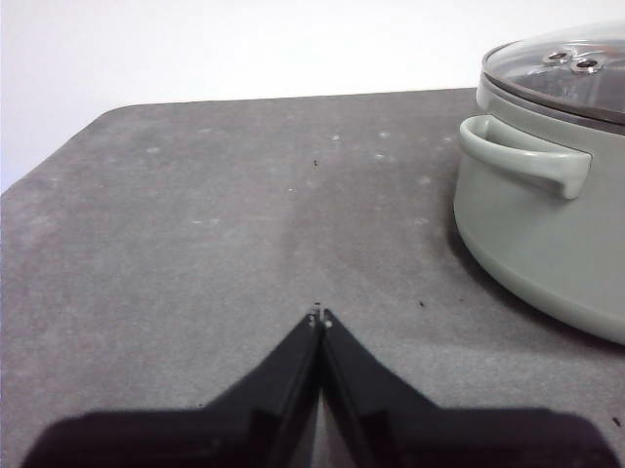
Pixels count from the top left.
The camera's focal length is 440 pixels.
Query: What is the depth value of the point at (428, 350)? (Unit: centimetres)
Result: 27.4 cm
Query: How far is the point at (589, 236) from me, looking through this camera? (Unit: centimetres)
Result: 23.0 cm
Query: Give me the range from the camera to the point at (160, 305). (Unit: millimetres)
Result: 324 mm
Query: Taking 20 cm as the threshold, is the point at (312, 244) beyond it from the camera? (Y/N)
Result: Y
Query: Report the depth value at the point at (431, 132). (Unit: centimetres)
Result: 58.5 cm
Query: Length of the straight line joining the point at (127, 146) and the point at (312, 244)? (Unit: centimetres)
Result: 36.5 cm
